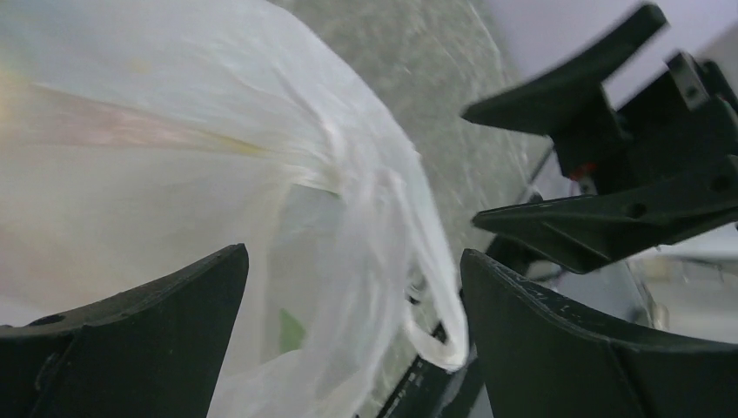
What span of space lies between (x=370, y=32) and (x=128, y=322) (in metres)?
0.49

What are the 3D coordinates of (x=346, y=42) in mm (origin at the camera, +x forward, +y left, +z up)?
(466, 26, 210)

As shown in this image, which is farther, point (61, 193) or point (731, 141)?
point (61, 193)

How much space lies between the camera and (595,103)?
0.814 ft

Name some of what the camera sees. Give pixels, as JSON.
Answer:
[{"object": "plastic bag", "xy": [260, 174]}]

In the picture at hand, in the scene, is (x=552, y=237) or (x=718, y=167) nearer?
(x=718, y=167)

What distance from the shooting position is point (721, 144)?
0.584ft

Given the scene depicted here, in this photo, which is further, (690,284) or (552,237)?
(690,284)

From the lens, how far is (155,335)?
3.35 inches

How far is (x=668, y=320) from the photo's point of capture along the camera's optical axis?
0.97 m

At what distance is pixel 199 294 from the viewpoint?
107mm

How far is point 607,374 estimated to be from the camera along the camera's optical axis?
5.8cm

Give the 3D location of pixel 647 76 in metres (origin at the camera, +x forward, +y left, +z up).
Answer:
(0.623, -0.470, 0.227)

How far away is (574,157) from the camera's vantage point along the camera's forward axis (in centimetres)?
26.2

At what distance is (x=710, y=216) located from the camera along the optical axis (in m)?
0.17

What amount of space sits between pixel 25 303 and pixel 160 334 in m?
0.27

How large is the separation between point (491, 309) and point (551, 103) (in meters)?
0.20

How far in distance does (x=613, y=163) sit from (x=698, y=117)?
0.05 m
